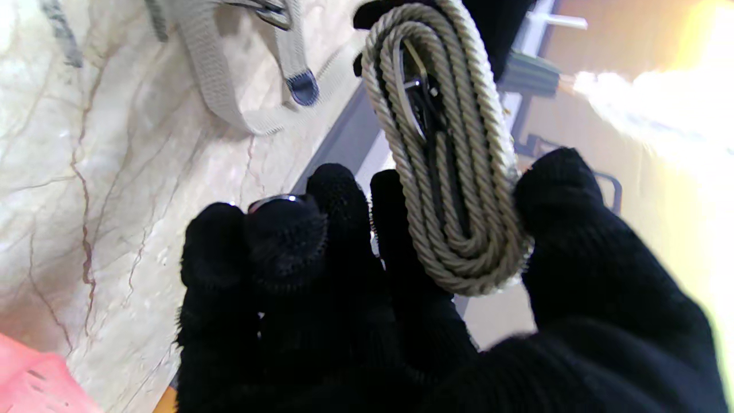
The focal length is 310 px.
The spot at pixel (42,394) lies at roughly 159 millimeters from the camera.
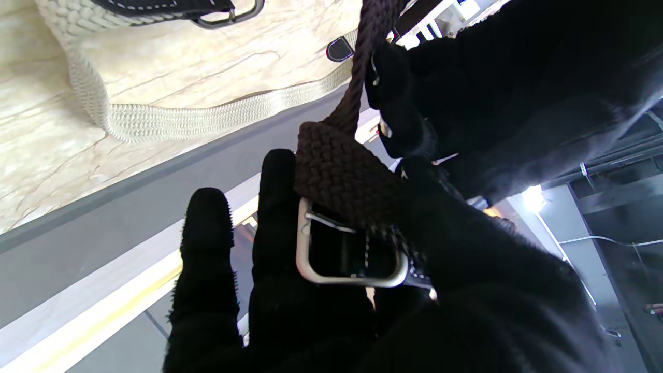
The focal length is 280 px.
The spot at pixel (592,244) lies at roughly 2821 millimeters from the camera.
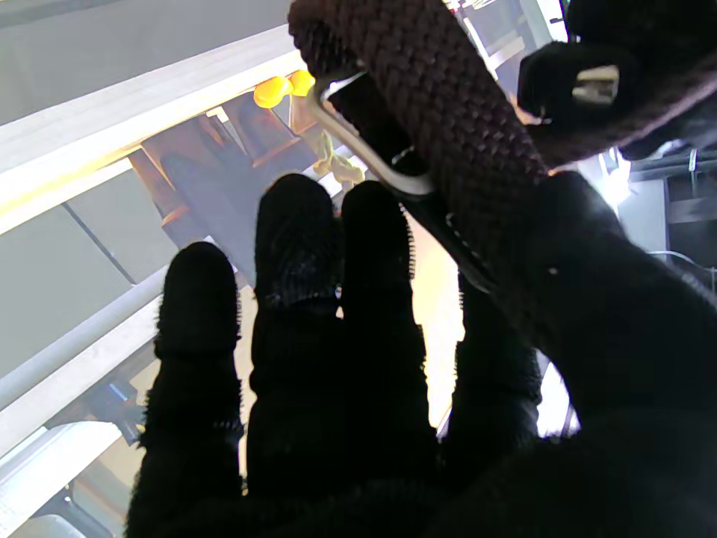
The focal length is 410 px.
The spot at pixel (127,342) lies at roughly 355 millimeters from the camera.
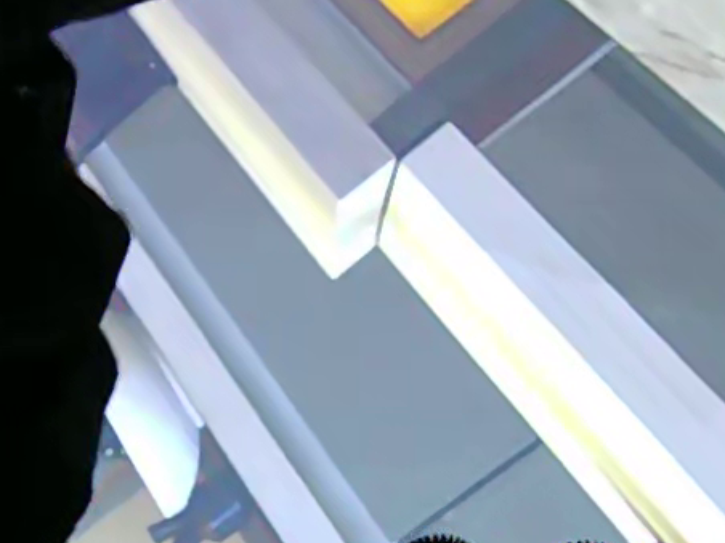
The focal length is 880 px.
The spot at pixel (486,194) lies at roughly 474 millimeters from the camera.
